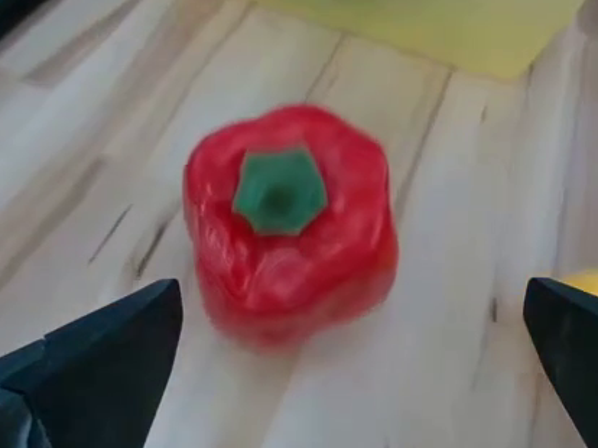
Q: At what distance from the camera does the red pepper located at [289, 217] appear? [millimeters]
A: Somewhere near 140 mm.
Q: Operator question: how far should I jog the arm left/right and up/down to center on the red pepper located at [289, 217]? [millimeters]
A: Just 17 mm to the left and 9 mm up.
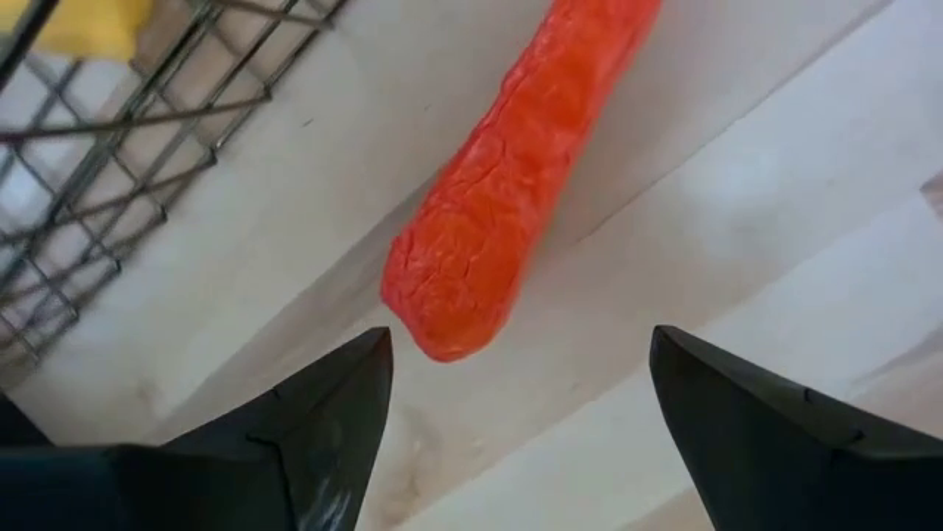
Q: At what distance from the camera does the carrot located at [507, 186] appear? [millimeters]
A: Somewhere near 114 mm.
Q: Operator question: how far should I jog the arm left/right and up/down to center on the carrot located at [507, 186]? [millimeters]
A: Just 4 mm to the left and 34 mm up.
